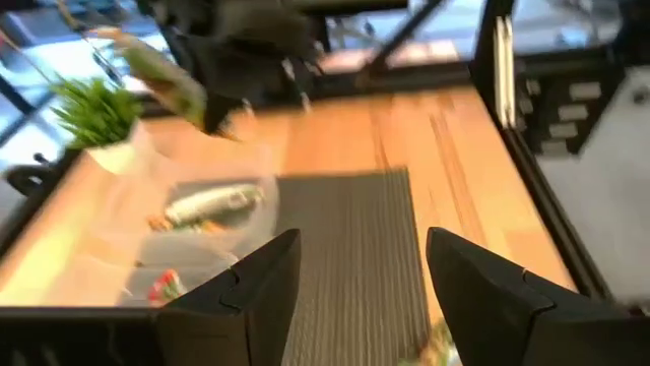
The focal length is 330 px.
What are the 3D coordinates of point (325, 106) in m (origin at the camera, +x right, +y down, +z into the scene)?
(-0.004, -0.149, 0.611)

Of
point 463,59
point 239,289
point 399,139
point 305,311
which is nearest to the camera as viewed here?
point 239,289

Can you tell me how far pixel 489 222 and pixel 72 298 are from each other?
0.528 metres

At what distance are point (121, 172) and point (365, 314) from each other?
44.7 centimetres

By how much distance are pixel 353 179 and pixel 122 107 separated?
355 millimetres

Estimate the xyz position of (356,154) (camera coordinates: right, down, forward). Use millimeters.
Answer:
(46, -51, 517)

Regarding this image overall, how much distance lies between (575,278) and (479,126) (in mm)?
264

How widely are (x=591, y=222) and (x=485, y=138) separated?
91.0cm

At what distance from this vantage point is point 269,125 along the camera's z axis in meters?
0.593

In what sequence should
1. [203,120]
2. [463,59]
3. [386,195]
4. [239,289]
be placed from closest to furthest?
[239,289]
[203,120]
[386,195]
[463,59]

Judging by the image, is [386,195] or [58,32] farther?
[58,32]

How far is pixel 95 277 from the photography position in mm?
423

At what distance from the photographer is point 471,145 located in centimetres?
49.7

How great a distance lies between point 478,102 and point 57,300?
683mm

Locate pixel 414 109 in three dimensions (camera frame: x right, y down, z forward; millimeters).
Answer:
(152, -135, 573)

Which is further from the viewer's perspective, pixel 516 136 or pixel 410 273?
pixel 516 136

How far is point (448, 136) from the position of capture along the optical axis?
51.7cm

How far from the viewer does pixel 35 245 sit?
1.539 feet

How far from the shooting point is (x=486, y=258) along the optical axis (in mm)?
79

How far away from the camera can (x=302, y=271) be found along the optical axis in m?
0.396

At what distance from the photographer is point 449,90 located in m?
0.597

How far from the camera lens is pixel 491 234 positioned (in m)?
0.396

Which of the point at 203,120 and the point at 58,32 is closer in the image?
the point at 203,120
